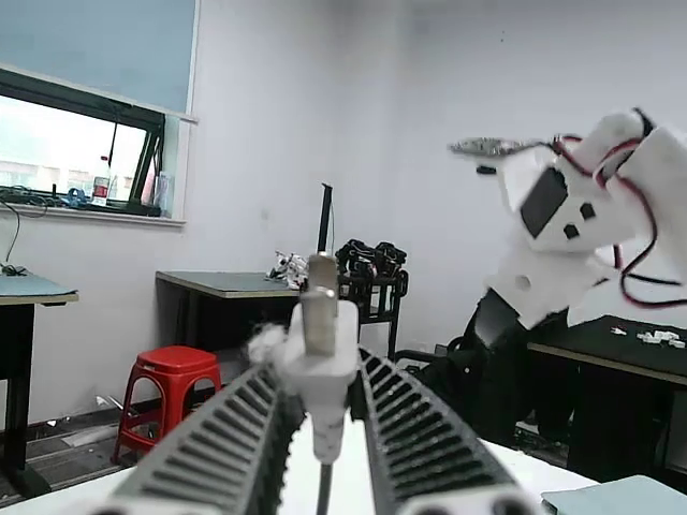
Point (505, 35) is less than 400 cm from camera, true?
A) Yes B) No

A) Yes

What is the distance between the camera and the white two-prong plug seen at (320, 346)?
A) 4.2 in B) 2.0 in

A) 4.2 in

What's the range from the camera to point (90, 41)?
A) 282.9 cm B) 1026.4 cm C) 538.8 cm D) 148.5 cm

D) 148.5 cm

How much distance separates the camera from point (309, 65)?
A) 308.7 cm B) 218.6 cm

B) 218.6 cm

